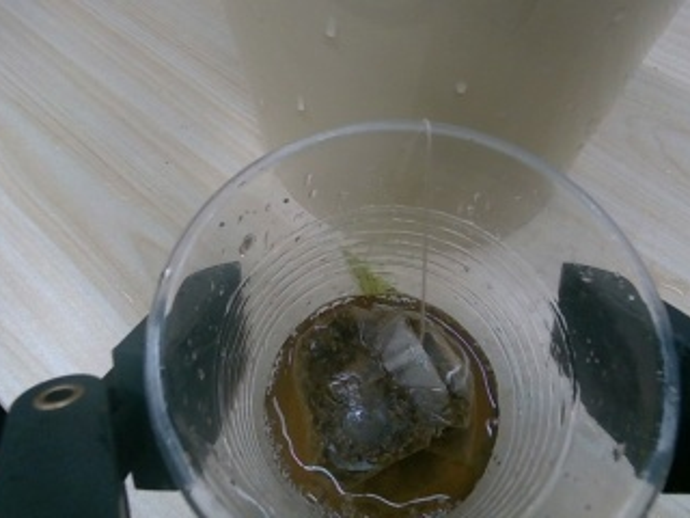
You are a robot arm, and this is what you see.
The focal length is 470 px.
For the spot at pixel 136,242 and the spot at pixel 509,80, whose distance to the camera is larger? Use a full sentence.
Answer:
Out of the spot at pixel 136,242 and the spot at pixel 509,80, the one further from the camera is the spot at pixel 136,242.
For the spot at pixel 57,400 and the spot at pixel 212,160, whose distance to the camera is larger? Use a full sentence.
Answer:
Out of the spot at pixel 57,400 and the spot at pixel 212,160, the one further from the camera is the spot at pixel 212,160.
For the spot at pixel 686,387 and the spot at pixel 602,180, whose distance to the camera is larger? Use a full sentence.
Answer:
Out of the spot at pixel 686,387 and the spot at pixel 602,180, the one further from the camera is the spot at pixel 602,180.
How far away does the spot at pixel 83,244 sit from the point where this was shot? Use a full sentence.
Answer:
From where the picture was taken, the spot at pixel 83,244 is about 17.9 cm away.
